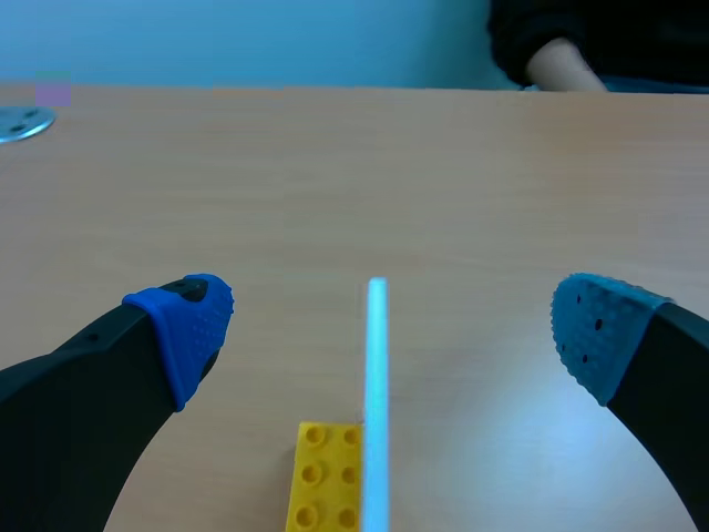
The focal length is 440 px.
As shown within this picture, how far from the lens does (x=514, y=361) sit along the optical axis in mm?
242

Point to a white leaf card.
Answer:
[377, 388]

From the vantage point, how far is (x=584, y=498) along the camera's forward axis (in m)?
0.193

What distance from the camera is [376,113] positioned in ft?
1.445

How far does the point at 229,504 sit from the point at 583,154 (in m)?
0.393

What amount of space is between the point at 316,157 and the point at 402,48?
1.873 ft

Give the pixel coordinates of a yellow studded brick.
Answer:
(319, 480)

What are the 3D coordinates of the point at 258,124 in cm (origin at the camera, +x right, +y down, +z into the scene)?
(-9.7, -14.7, 42.4)

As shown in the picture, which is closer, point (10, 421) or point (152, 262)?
point (10, 421)

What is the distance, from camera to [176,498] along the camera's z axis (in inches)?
7.56

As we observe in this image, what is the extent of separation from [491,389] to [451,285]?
7.5 centimetres

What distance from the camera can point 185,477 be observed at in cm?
19.8

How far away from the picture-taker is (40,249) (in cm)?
30.2

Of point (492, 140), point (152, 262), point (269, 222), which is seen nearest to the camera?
point (152, 262)

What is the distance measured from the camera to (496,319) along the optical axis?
26.2cm

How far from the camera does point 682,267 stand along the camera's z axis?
11.60 inches

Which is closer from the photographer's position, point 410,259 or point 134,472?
point 134,472

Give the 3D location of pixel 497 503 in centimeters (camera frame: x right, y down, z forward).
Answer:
(6.2, 10.1, 19.1)

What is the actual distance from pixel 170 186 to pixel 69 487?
1.056ft
